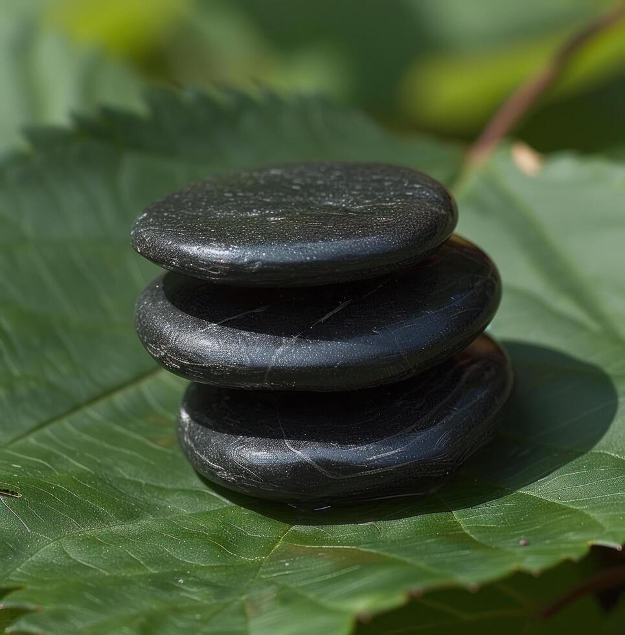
Which of the spot at pixel (x=317, y=291) and the spot at pixel (x=39, y=274) is at the front, depth-wise?
the spot at pixel (x=317, y=291)
Which of the spot at pixel (x=68, y=323) and the stack of black stones seen at (x=324, y=328) is at the front, depth-wise?
the stack of black stones seen at (x=324, y=328)
Estimate how far from the lens the rounded pebble seen at (x=322, y=324) is. No need to be exact.
18 cm
please estimate depth for the top black stone seen at (x=297, y=225)
No need to be exact.
18 cm
If you measured straight from the top black stone seen at (x=297, y=225) to the spot at pixel (x=314, y=294) with a ruler, what would you get? No need to be exact.
1 cm
